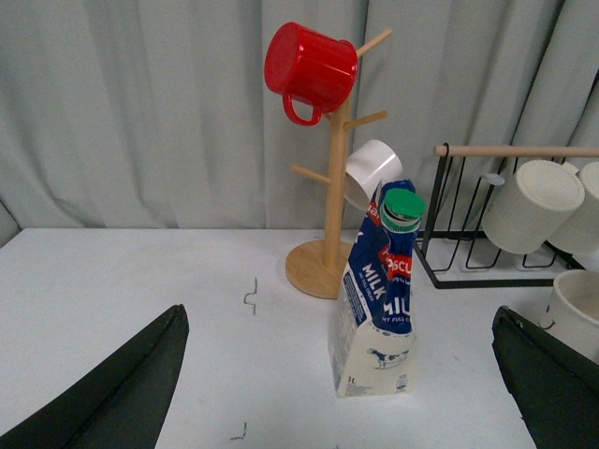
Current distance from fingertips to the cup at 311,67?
approximately 29.5 cm
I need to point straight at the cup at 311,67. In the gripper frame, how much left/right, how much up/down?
right 0.3 cm / up 2.8 cm
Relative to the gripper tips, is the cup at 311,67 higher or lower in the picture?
higher
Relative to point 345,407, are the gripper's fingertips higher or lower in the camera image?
higher
